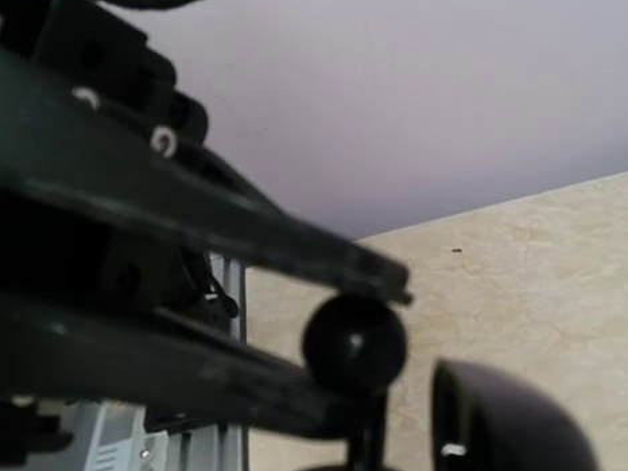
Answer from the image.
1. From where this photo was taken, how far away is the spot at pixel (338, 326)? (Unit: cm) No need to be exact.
It's 10 centimetres away.
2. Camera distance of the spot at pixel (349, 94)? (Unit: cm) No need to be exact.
The camera is 76 centimetres from the spot at pixel (349, 94).
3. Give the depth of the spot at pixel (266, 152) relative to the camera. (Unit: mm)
That's 783 millimetres.
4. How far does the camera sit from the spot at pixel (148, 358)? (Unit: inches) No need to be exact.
About 4 inches.
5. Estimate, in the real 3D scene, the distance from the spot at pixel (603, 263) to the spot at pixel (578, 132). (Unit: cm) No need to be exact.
Best guess: 26 centimetres.
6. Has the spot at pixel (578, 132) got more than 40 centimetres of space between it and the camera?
Yes.
